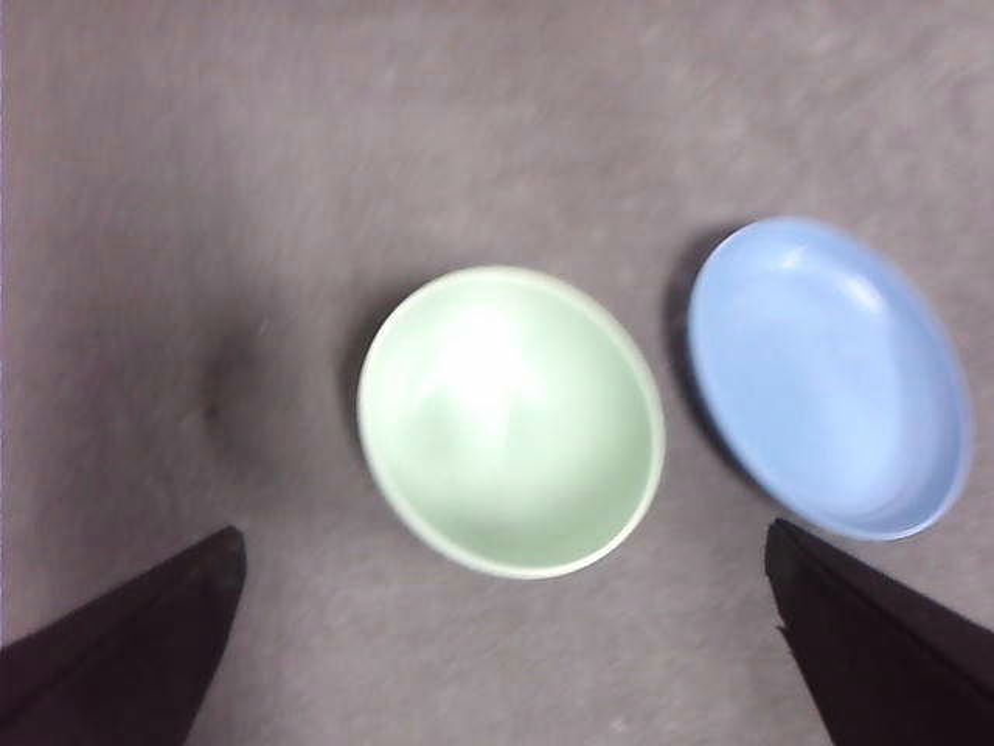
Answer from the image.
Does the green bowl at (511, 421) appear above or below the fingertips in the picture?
above
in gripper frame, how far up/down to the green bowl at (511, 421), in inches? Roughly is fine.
down: 3
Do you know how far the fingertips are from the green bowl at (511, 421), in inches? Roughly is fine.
9
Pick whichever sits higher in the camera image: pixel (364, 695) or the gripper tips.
the gripper tips
